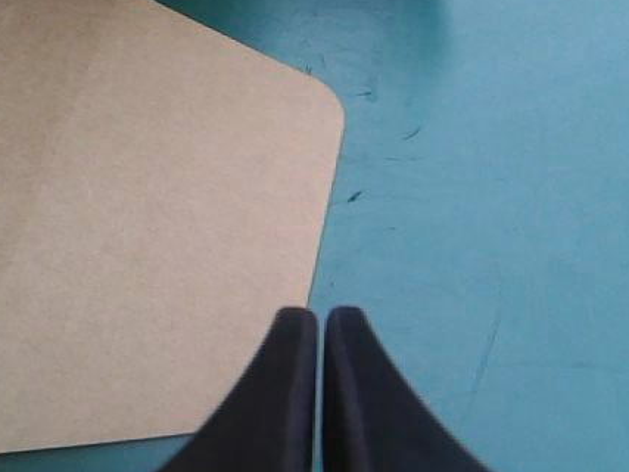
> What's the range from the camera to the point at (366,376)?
10 cm
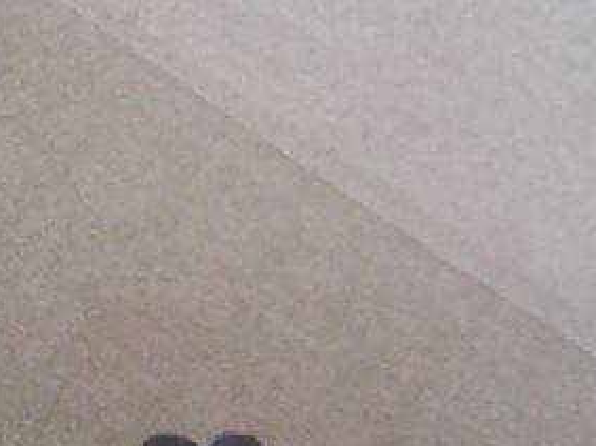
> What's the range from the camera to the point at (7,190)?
23 cm
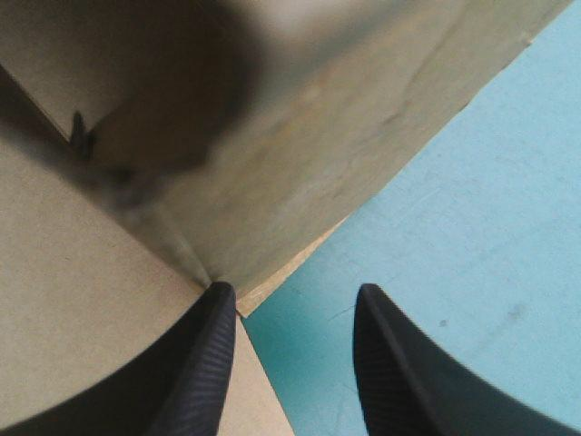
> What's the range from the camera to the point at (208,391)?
9 cm
